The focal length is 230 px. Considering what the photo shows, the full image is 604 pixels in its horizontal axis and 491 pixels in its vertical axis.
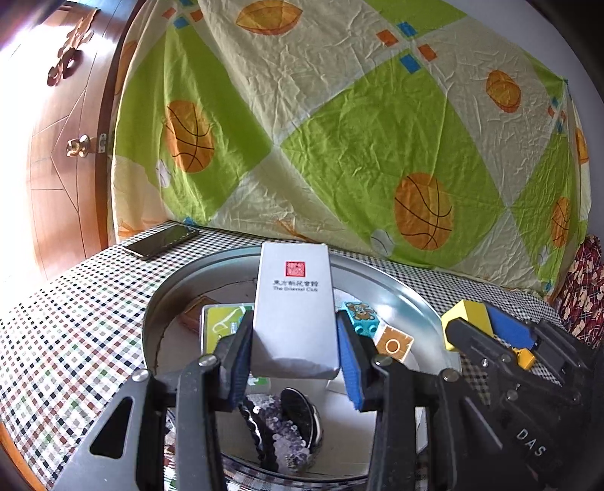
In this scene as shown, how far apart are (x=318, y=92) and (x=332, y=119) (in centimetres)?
6.1

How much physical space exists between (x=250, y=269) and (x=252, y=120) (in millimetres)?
302

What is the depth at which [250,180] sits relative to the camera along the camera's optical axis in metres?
0.44

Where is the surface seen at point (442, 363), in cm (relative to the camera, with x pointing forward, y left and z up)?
(16.1, -13.3, -9.4)

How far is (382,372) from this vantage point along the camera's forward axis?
0.07 metres

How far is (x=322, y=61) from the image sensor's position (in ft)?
1.03

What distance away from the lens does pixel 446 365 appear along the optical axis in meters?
0.15

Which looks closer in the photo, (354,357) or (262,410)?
(354,357)

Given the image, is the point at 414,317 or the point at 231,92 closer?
the point at 414,317

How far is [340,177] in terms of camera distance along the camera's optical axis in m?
0.41

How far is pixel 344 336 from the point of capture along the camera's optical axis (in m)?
0.10

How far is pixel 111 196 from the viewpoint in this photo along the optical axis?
0.47 m

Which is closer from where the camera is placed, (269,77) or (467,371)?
(467,371)

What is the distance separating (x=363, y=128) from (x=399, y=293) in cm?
30.0

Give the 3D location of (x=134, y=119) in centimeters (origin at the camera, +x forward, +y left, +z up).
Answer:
(37.1, 38.0, 32.6)

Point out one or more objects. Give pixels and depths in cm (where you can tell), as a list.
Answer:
- grey-white box (295, 306): 11.2 cm
- checked tablecloth (76, 321)

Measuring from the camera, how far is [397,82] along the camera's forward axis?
311 millimetres

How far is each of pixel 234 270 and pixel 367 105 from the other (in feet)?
1.19
